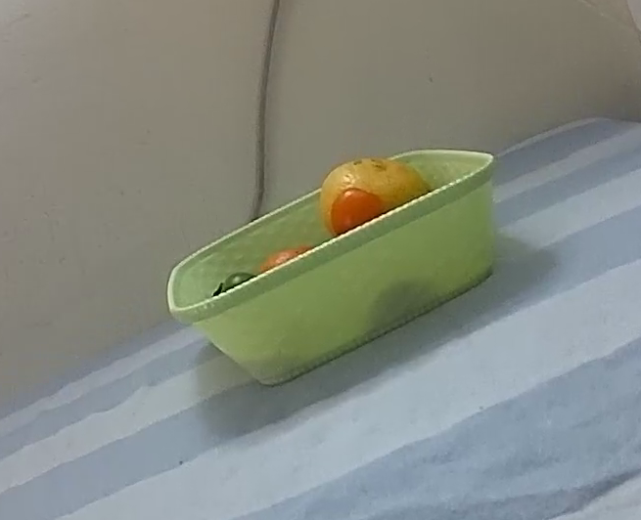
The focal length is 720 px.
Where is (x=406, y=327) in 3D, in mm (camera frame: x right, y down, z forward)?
(40, 31, 335)

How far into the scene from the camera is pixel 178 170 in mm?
586

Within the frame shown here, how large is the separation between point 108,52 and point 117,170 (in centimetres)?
9.9

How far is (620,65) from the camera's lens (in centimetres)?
61.0

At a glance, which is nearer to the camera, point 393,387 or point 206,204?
point 393,387

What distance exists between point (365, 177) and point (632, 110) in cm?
34.2

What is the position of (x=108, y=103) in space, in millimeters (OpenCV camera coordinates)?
(-168, -131, 567)

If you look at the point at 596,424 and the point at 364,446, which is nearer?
the point at 596,424

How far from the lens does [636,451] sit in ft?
0.617

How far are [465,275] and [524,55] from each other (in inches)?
13.24

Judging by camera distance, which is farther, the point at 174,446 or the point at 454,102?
the point at 454,102

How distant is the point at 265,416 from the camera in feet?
1.021

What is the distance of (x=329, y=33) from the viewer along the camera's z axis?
576 millimetres

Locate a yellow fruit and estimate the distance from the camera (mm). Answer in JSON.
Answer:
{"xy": [384, 182], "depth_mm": 416}

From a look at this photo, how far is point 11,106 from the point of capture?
0.556 meters

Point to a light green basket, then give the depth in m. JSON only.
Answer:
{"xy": [349, 314], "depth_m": 0.328}

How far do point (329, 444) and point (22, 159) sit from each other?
420mm

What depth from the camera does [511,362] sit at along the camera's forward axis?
26.4cm

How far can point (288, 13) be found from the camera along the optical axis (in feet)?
1.865
